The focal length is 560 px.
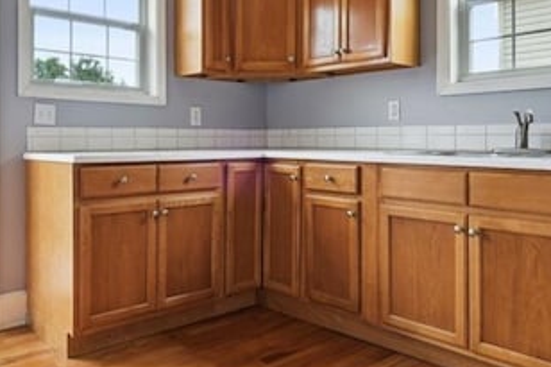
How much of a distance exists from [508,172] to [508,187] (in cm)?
5

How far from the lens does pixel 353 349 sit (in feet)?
8.62

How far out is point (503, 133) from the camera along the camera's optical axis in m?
2.86

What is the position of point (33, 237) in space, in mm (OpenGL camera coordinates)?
(-1222, -270, -2683)

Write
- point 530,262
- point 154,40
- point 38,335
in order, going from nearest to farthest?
point 530,262 → point 38,335 → point 154,40

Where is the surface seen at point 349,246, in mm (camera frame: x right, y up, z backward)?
(340, -294, -2709)

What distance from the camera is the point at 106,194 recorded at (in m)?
2.43

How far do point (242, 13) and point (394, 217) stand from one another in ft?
5.34

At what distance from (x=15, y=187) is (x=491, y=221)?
2.19 metres

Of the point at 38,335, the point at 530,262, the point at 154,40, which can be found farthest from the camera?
the point at 154,40

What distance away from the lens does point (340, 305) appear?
9.05 ft

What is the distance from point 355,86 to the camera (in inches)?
136

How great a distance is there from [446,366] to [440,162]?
867 mm

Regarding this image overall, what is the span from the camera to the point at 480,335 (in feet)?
7.52

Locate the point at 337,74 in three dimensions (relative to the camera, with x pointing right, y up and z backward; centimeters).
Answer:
(37, 67, -345)

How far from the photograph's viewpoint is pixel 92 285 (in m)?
2.41

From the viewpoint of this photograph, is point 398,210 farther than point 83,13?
No

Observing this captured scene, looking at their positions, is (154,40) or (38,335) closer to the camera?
(38,335)

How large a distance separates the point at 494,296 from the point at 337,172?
34.1 inches

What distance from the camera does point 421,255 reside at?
246cm

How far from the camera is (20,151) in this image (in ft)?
8.93

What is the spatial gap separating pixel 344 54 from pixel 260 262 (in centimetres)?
126

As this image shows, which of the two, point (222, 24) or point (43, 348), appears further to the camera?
point (222, 24)
